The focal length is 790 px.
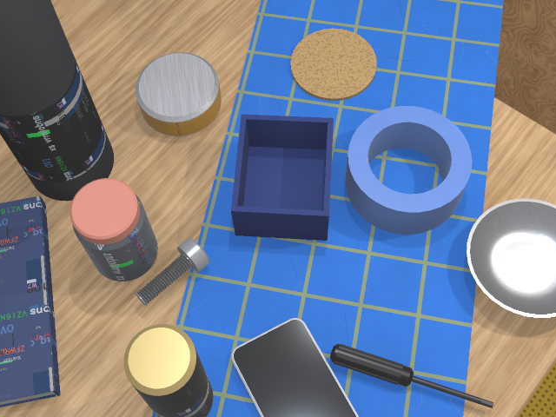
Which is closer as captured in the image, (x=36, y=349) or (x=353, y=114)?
(x=36, y=349)

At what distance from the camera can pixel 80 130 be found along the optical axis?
696mm

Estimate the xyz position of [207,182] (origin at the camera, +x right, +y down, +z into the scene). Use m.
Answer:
(-0.070, -0.026, 0.782)

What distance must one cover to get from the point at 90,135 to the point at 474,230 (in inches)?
14.18

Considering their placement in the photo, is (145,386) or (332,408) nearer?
(145,386)

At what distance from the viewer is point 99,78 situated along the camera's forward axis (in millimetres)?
841

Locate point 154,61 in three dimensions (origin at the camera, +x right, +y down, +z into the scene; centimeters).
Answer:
(-12.7, -15.1, 80.6)

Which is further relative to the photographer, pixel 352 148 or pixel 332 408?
pixel 352 148

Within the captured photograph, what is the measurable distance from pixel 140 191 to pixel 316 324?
0.722ft

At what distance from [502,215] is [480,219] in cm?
2.5

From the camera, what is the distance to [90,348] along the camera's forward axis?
2.330 ft

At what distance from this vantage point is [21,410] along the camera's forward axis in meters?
0.687

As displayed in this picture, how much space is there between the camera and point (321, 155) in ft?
2.580

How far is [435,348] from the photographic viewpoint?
2.302 ft

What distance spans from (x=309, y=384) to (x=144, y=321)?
0.162m

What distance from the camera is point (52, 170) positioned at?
0.721 metres

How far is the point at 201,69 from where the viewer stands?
2.622 feet

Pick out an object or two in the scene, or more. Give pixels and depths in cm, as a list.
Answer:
- can (178, 94): 78.7 cm
- screwdriver (390, 371): 67.5 cm
- bin (282, 177): 77.7 cm
